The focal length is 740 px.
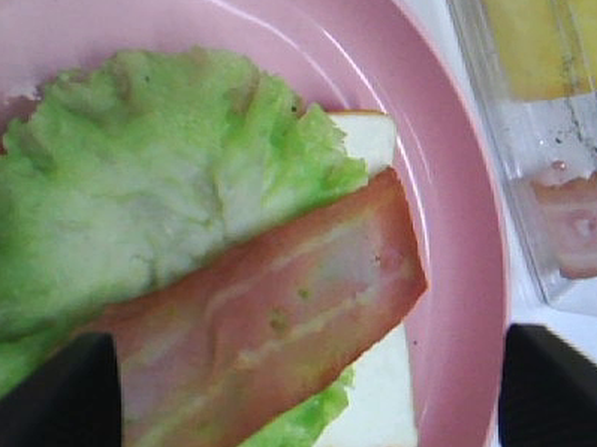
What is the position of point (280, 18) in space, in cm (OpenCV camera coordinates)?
(-0.5, -6.2, 22.2)

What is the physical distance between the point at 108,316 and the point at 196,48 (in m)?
0.070

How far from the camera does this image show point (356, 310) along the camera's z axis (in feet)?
0.673

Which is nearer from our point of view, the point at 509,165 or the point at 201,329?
the point at 201,329

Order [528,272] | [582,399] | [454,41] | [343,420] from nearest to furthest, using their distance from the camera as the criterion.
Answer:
[582,399] < [343,420] < [454,41] < [528,272]

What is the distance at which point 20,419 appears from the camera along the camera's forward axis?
9.1 cm

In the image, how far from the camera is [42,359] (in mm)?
161

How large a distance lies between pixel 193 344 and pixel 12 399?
0.273 ft

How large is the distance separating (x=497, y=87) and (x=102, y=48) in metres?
0.173

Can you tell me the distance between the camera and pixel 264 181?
199 millimetres

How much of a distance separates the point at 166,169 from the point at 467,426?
0.138 meters

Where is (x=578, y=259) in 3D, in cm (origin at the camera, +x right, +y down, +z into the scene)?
(11.4, 1.4, 30.1)

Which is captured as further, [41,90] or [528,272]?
[528,272]

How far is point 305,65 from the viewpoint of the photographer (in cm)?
23.1

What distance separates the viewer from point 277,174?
201mm

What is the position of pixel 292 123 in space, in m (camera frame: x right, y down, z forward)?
(-0.002, -0.028, 0.203)

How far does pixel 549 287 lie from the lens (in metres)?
0.321

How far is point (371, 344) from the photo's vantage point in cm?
20.7

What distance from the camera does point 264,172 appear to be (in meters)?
0.199

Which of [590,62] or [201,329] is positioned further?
[590,62]

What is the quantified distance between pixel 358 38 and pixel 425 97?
1.22 inches

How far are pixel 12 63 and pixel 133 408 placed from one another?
86mm

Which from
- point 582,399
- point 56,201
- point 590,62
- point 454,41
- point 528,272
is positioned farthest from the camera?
point 528,272
